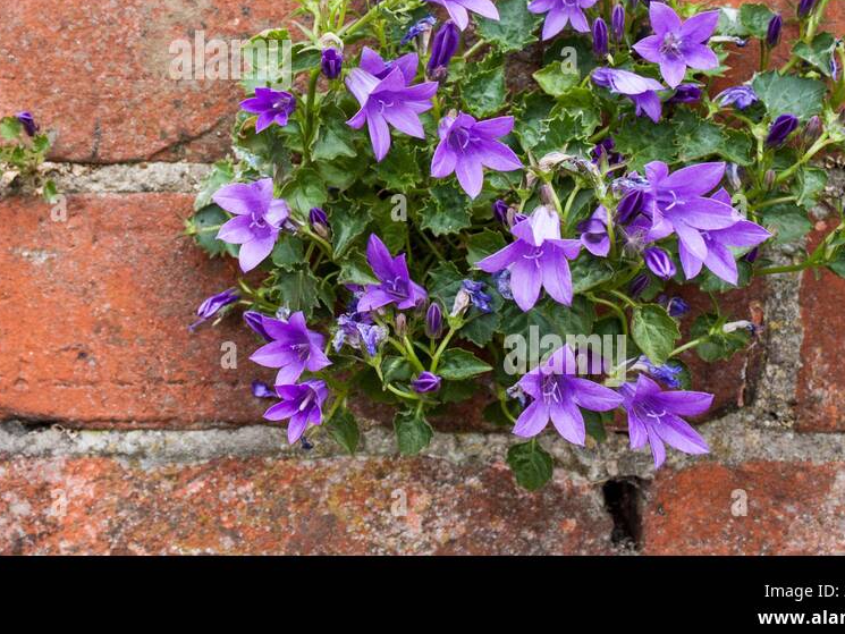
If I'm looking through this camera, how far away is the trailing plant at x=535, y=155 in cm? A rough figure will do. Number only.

39

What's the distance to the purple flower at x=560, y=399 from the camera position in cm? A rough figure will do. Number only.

38

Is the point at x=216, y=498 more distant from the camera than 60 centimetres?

nope

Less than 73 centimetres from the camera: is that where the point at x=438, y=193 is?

yep

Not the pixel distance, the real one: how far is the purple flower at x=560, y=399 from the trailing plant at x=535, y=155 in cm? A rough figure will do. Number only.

6

